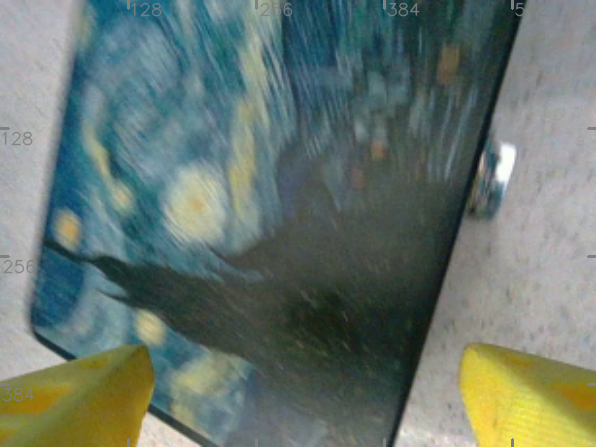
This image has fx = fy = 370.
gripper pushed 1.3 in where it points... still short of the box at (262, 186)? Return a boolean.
True
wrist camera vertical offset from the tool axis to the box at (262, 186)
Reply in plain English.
It's 1.2 in up.
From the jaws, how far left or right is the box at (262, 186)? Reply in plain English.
For the box at (262, 186): 0.6 in to the left.
